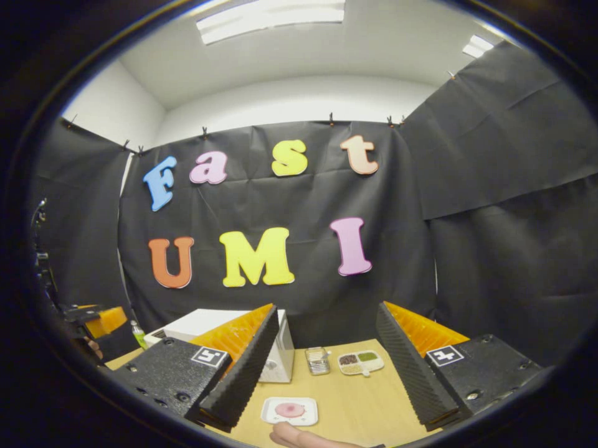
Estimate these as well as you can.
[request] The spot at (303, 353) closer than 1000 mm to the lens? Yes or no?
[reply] Yes.
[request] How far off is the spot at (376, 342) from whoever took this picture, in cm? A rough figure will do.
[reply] 70 cm, roughly.
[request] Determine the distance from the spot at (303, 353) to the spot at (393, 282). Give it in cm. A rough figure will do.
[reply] Around 59 cm, point to point.
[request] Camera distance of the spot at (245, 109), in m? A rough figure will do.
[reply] I'd say 1.47 m.
